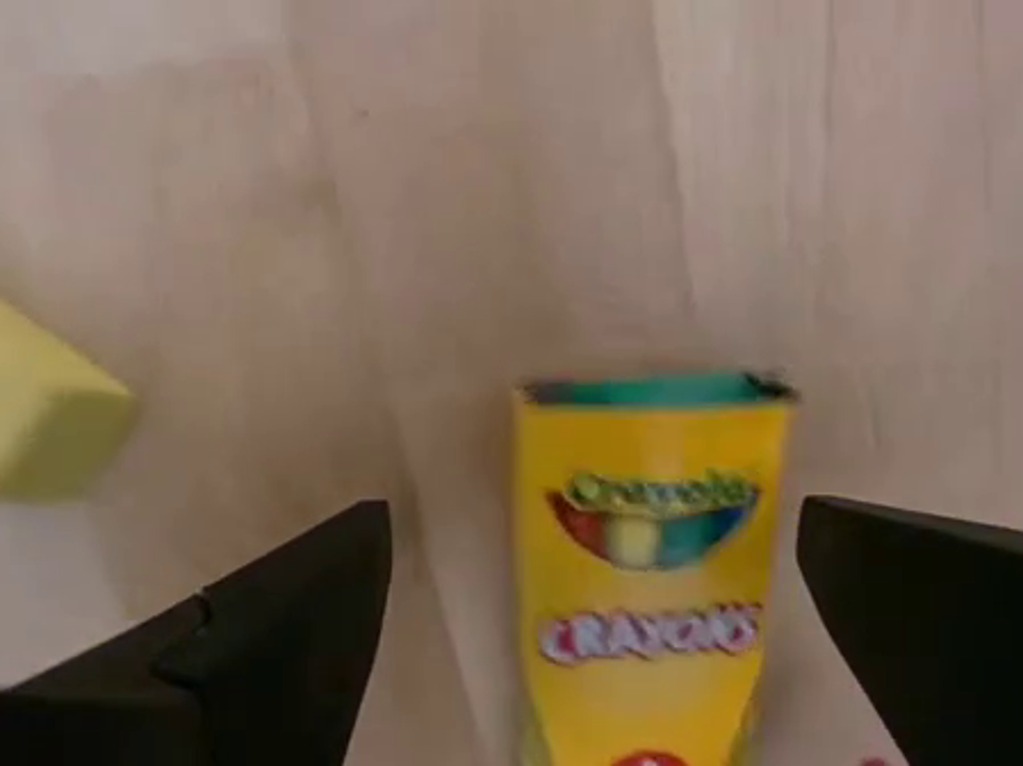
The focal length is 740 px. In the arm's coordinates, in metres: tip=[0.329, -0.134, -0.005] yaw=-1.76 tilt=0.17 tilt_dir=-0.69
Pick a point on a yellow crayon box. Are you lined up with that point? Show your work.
Yellow crayon box: pixel (650, 598)
Spot straight below the gripper: (606, 533)
Offset right in the picture ≈ 0.004 m
Offset up in the picture ≈ -0.003 m
Picture right, in the arm's axes = (cos(yaw), sin(yaw)) = (cos(-1.76), sin(-1.76)) = (-0.188, -0.982)
Picture up, in the arm's axes = (-sin(yaw), cos(yaw)) = (0.982, -0.188)
Move = offset right × picture right + offset up × picture up = 0.004 × (-0.188, -0.982) + (-0.003) × (0.982, -0.188) = (-0.004, -0.003) m
Target = tip + move = (0.329, -0.134) + (-0.004, -0.003) = (0.325, -0.137) m
Length of the move = √((-0.004)² + (-0.003)²) = 0.005 m
Lined up (within 0.02 m)? 0.005 < 0.02, so yes
